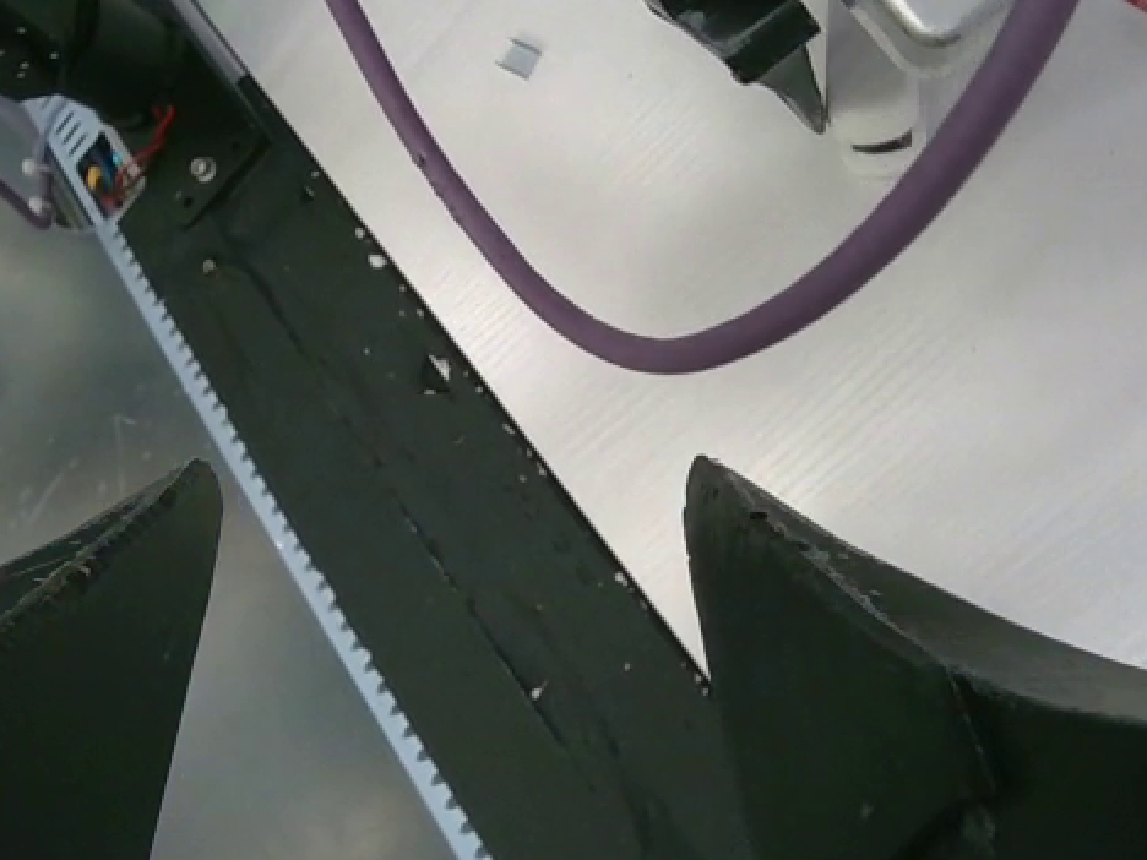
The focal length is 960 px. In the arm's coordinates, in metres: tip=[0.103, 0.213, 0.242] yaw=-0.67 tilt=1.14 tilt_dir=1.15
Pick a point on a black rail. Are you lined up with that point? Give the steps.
Black rail: at (403, 417)
Spot straight below the gripper: (759, 519)
Offset right in the image ≈ -0.154 m
Offset up in the image ≈ 0.046 m
Image right, in the arm's axes = (cos(yaw), sin(yaw)) = (cos(-0.67), sin(-0.67)) = (0.784, -0.621)
Image up, in the arm's axes = (-sin(yaw), cos(yaw)) = (0.621, 0.784)
Move = offset right · image right + offset up · image up = -0.154 · (0.784, -0.621) + 0.046 · (0.621, 0.784) = (-0.092, 0.132) m
Goal = tip + move = (0.103, 0.213) + (-0.092, 0.132) = (0.011, 0.345) m
Distance to move = √((-0.092)² + 0.132²) = 0.161 m
Lined up (within 0.02 m)? 0.161 ≥ 0.02, so no
